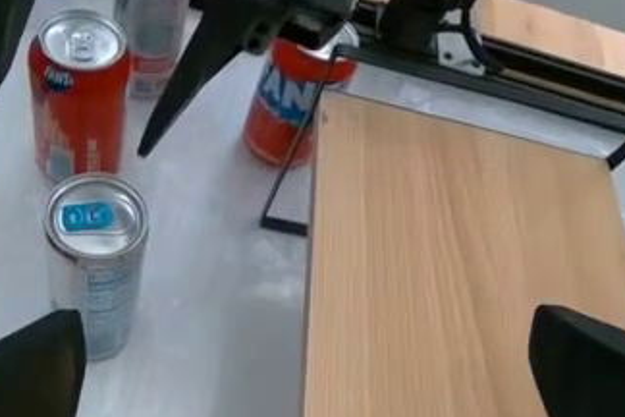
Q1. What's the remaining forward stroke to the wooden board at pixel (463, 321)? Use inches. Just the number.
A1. 7.3

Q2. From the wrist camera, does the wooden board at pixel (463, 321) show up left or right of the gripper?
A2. right

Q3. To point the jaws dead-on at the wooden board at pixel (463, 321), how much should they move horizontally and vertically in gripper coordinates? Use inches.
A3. right 3.8, down 3.7

